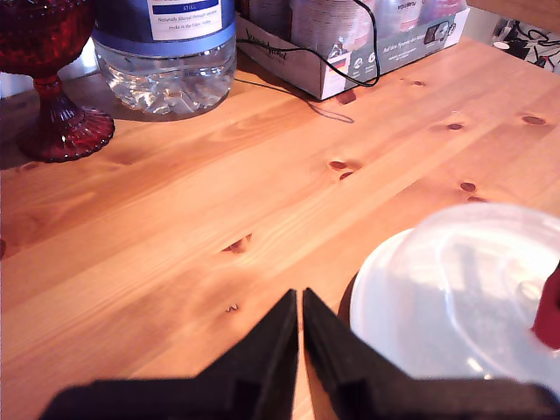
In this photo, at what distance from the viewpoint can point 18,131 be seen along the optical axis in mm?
410

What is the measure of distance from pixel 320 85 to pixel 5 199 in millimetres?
346

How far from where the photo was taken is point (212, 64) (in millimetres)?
428

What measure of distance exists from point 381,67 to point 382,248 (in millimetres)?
324

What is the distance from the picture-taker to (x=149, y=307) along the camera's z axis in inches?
11.22

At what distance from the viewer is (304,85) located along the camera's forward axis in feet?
1.63

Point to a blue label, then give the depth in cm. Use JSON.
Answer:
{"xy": [164, 52], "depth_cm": 38.5}

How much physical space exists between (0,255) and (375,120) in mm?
394

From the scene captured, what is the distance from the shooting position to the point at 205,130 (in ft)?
1.43

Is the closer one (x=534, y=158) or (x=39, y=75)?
(x=39, y=75)

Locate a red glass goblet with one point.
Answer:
(45, 74)

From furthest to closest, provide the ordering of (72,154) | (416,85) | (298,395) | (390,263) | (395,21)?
(416,85) → (395,21) → (72,154) → (390,263) → (298,395)

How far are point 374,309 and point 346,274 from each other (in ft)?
0.15

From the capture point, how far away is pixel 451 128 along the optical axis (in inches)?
18.55

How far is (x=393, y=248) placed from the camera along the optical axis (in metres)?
0.31

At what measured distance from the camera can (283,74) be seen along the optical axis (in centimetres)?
51.4

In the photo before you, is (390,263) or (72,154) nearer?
(390,263)

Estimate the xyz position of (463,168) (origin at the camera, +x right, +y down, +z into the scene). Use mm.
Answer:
(183, -52, 420)

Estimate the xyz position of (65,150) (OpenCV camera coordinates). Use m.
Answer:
(-0.216, -0.064, 0.383)
